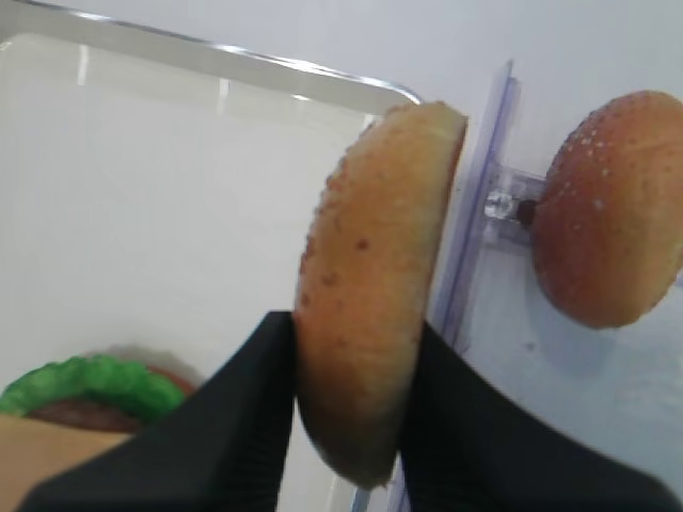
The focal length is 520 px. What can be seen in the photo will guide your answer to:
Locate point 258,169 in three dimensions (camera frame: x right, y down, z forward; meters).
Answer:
(-0.045, -0.037, 0.273)

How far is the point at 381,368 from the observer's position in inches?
3.53

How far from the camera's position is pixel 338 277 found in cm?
9.2

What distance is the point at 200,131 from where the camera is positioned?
10.90 inches

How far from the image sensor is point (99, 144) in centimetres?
28.2

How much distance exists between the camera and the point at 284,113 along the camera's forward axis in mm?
273

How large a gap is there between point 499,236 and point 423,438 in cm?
18.7

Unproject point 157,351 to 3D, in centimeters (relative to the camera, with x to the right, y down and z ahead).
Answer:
(-9.9, 5.9, 27.8)

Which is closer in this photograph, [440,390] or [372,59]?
[440,390]

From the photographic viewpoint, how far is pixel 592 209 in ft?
0.594

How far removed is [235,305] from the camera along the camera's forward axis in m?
0.274

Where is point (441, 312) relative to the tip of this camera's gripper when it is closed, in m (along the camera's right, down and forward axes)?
(0.050, 0.012, 0.142)

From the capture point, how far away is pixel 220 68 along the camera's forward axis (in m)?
0.267

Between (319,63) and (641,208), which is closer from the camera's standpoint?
(641,208)

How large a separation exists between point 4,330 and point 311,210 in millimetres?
181

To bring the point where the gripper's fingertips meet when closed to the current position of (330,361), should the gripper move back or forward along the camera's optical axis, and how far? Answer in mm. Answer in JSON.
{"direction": "back", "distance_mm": 30}

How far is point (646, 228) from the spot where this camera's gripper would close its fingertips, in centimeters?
10.9

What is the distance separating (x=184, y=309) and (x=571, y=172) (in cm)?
19.8

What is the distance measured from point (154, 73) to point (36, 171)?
3.29 inches

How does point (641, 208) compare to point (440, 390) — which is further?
point (641, 208)

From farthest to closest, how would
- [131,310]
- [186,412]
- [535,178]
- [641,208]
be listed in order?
[131,310], [535,178], [641,208], [186,412]

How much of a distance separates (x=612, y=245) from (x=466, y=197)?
0.095 meters

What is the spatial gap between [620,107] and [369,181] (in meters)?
0.144

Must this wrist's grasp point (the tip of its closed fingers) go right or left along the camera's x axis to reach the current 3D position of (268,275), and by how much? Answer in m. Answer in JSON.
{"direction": "left", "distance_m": 0.039}

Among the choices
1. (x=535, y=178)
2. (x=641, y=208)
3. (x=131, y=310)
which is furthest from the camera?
(x=131, y=310)

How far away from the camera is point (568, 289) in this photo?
0.647 feet

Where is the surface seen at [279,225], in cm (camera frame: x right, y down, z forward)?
(-3.4, -0.7, 27.2)
